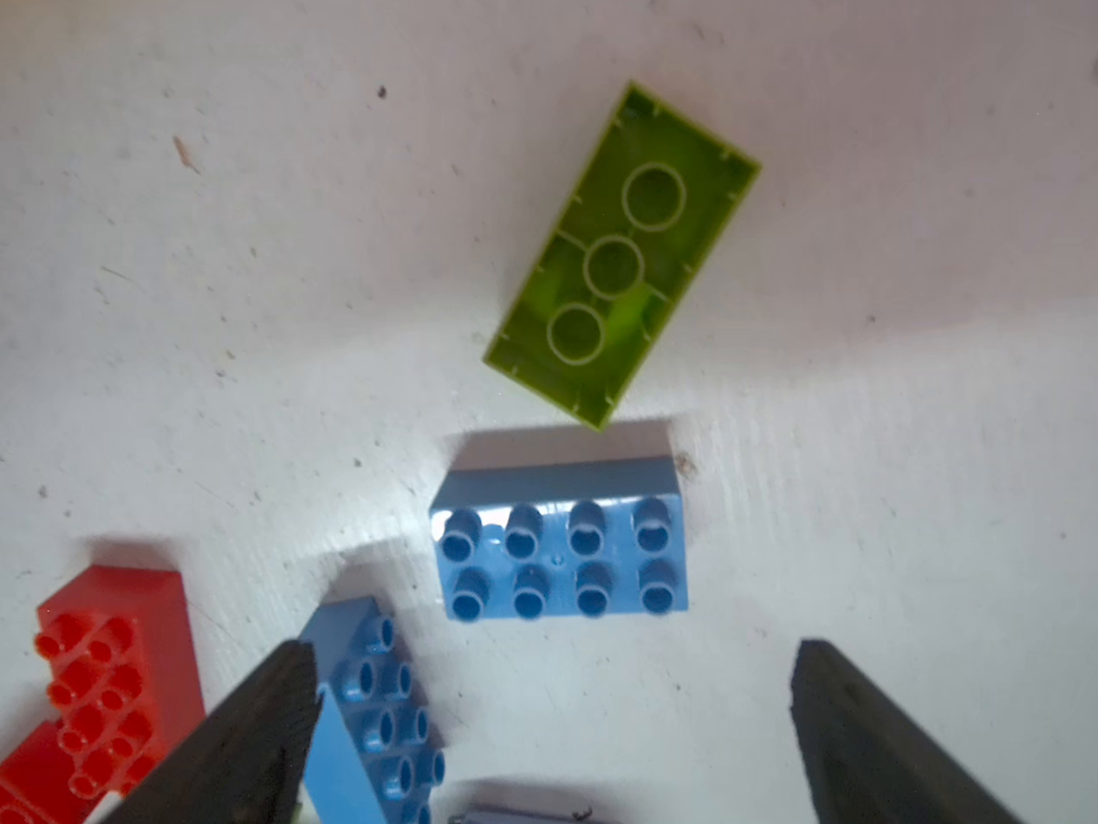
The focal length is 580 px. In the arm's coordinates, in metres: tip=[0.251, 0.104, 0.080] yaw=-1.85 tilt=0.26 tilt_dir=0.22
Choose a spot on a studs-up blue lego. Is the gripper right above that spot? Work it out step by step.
Studs-up blue lego: at (560, 550)
Where the gripper would land: (571, 496)
Offset right in the image ≈ -0.003 m
Offset up in the image ≈ -0.014 m
Image right, in the arm's axes = (cos(yaw), sin(yaw)) = (cos(-1.85), sin(-1.85)) = (-0.276, -0.961)
Image up, in the arm's axes = (-sin(yaw), cos(yaw)) = (0.961, -0.276)
Move = offset right * image right + offset up * image up = -0.003 * (-0.276, -0.961) + (-0.014) * (0.961, -0.276) = (-0.013, 0.007) m
Target = tip + move = (0.251, 0.104) + (-0.013, 0.007) = (0.238, 0.111) m
Distance to move = sqrt((-0.013)^2 + 0.007^2) = 0.015 m
Lined up (within 0.02 m)? 0.015 < 0.02, so yes
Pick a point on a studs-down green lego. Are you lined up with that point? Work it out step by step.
Studs-down green lego: at (616, 252)
Where the gripper would land: (571, 496)
Offset right in the image ≈ 0.009 m
Offset up in the image ≈ 0.058 m
Image right, in the arm's axes = (cos(yaw), sin(yaw)) = (cos(-1.85), sin(-1.85)) = (-0.276, -0.961)
Image up, in the arm's axes = (-sin(yaw), cos(yaw)) = (0.961, -0.276)
Move = offset right * image right + offset up * image up = 0.009 * (-0.276, -0.961) + 0.058 * (0.961, -0.276) = (0.053, -0.025) m
Target = tip + move = (0.251, 0.104) + (0.053, -0.025) = (0.304, 0.079) m
Distance to move = sqrt(0.053^2 + (-0.025)^2) = 0.059 m
Lined up (within 0.02 m)? 0.059 >= 0.02, so no
